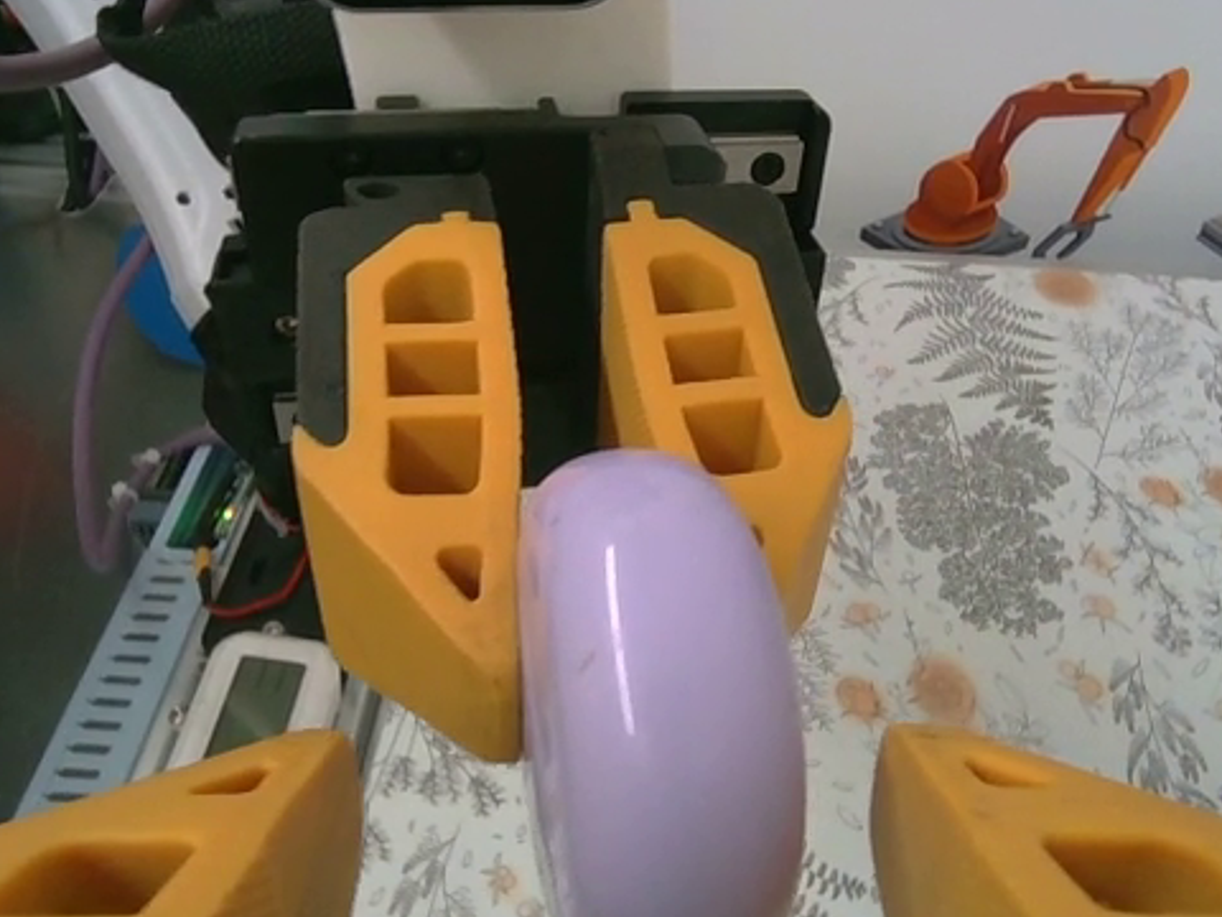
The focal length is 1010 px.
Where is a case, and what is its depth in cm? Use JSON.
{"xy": [655, 722], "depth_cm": 8.1}
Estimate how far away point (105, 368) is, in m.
0.594
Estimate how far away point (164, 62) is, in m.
0.190
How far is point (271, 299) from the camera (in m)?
0.162
